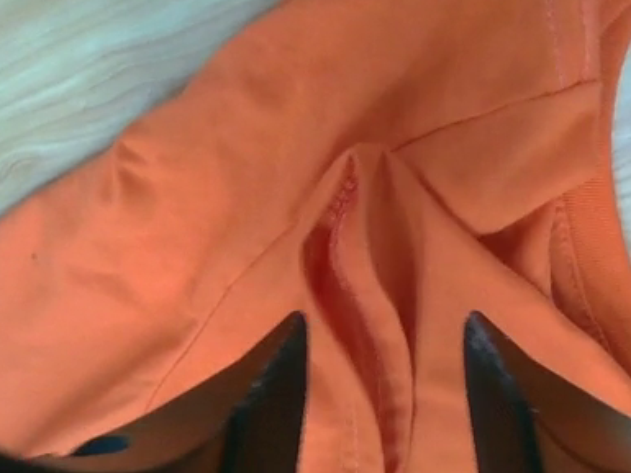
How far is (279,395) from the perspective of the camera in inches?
4.41

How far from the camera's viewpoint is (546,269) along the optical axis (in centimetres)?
19.2

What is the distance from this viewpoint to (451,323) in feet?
0.64

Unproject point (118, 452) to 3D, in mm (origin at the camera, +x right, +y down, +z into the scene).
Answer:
(-21, 24, 72)

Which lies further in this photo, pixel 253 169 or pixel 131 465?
pixel 253 169

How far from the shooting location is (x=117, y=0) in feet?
0.65

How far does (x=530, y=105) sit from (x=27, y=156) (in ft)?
0.56

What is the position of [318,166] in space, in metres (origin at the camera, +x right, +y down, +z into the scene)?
(0.001, -0.021, 0.191)

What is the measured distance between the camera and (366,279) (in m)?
0.18

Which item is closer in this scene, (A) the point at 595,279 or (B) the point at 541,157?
(B) the point at 541,157

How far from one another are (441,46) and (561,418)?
0.374 feet

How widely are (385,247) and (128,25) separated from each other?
0.338ft

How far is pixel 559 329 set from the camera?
19.0cm

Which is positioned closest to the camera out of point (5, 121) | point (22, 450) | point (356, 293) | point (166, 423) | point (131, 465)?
point (131, 465)

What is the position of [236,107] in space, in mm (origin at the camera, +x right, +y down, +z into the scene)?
(-22, -38, 190)

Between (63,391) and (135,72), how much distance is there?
0.15 metres

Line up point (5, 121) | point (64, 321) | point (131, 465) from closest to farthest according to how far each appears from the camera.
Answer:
point (131, 465), point (5, 121), point (64, 321)

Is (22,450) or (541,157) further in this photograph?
(22,450)

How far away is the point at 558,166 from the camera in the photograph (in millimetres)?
163

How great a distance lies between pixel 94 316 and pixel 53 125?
0.244 feet

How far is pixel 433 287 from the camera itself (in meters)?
0.19

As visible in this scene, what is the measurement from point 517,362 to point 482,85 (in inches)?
3.42

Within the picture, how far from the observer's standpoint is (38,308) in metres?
0.26
